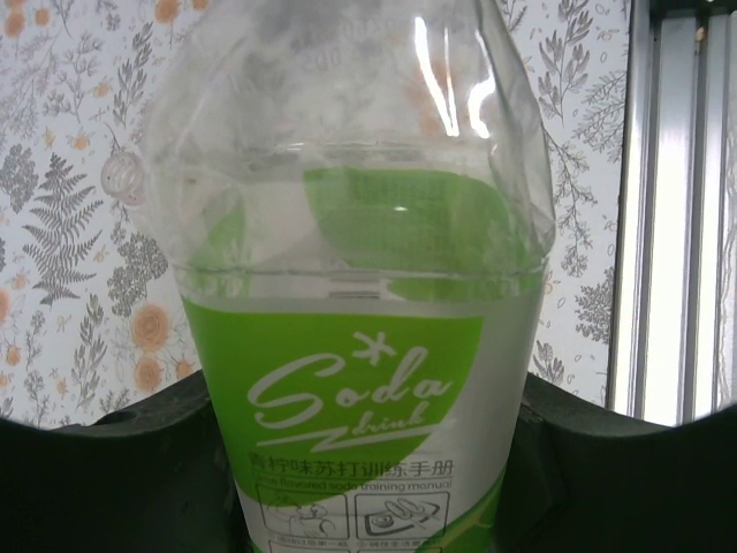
Between the green-labelled bottle at (369, 380) and the surface at (484, 63), the one that comes first in depth is the green-labelled bottle at (369, 380).
Comparing the surface at (67, 90) with the surface at (343, 449), the object at greater depth is the surface at (67, 90).
The z-distance from the camera to the surface at (717, 83) is 32cm.
Seen from the camera, the surface at (655, 146) lies at a depth of 32cm.
From the lens, the surface at (196, 522) is about 8cm away.
The depth of the surface at (185, 529) is 7cm.
